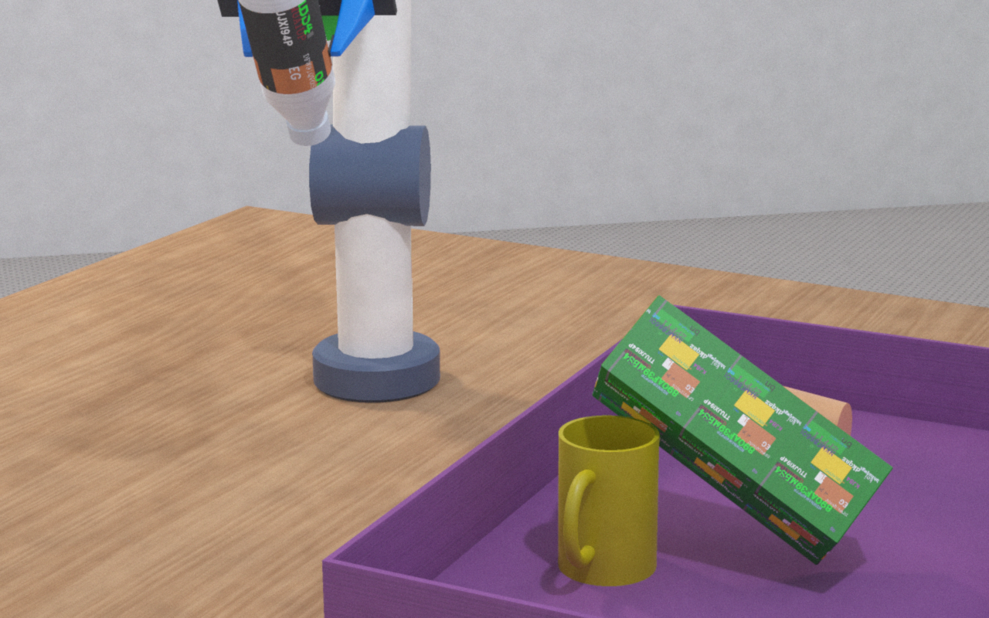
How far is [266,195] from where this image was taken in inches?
188.20

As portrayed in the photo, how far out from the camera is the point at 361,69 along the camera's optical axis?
1617 mm

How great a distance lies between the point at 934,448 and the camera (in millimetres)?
1547

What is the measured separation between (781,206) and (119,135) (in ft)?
5.796

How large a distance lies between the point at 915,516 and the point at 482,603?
0.432 metres

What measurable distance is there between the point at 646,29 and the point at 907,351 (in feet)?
10.942

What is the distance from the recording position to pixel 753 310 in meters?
1.918

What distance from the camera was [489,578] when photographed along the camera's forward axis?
4.326 ft

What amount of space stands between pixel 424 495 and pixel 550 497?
0.630 feet

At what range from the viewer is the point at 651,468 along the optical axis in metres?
1.294

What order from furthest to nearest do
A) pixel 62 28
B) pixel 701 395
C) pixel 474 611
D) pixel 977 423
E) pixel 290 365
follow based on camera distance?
pixel 62 28, pixel 290 365, pixel 977 423, pixel 701 395, pixel 474 611

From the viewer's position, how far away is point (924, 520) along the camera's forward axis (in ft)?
4.622

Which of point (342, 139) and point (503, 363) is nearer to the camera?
point (342, 139)

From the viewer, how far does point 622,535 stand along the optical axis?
129.4 cm

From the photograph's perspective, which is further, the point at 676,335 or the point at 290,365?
the point at 290,365

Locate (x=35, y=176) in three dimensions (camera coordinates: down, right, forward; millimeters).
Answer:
(-330, -1142, 4653)

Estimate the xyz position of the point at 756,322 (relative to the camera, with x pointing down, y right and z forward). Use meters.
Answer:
(0.012, 0.232, 1.653)
